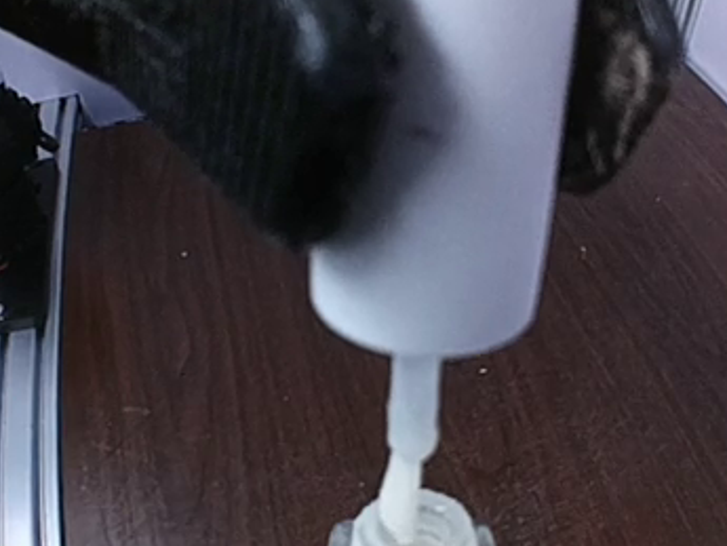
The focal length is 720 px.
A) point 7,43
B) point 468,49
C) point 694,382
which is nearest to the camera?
point 468,49

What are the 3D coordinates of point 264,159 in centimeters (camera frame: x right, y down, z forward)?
(-0.5, -0.6, 3.8)

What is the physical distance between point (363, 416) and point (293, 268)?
0.14 meters

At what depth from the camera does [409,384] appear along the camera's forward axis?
52mm

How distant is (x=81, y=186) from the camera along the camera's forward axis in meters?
0.60

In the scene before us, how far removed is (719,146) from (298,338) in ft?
1.58

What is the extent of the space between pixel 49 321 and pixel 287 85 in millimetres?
519

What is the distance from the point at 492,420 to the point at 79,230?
1.196 feet

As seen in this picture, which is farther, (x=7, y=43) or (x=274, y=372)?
(x=7, y=43)

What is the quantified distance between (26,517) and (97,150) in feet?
1.21

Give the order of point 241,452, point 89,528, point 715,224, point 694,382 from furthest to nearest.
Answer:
point 715,224 → point 694,382 → point 241,452 → point 89,528

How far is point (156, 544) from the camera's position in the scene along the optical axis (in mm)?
386

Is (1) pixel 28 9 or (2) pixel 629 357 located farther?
(2) pixel 629 357

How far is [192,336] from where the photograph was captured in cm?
49.3

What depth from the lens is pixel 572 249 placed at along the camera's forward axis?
557 mm

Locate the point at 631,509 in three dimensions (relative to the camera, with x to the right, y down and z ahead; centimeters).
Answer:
(16.4, 14.5, 40.3)

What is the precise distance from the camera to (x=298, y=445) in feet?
1.43

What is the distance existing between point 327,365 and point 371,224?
44.1cm

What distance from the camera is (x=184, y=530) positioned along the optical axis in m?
0.39

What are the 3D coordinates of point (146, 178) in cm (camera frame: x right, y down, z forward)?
(-19.2, -8.4, 61.2)

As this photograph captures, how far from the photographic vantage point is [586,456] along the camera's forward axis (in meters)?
0.43

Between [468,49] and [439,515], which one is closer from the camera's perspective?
[468,49]

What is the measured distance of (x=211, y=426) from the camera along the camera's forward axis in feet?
1.45
